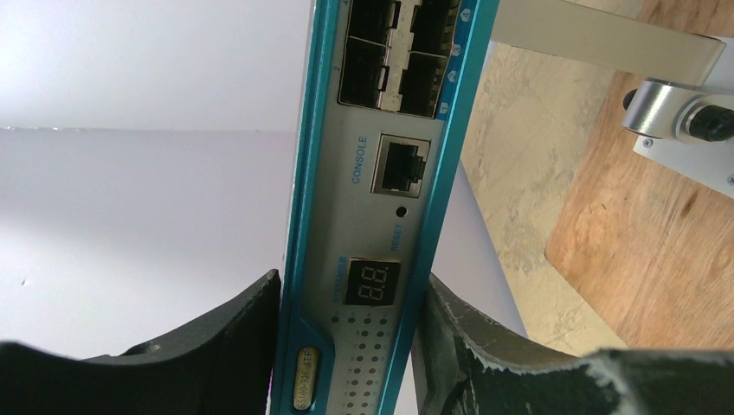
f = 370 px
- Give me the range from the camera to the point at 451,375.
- 89 millimetres.
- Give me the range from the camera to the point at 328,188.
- 96 millimetres.
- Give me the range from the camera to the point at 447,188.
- 102 millimetres.
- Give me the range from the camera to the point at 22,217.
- 563 millimetres.
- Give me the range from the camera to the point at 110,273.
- 528 millimetres.
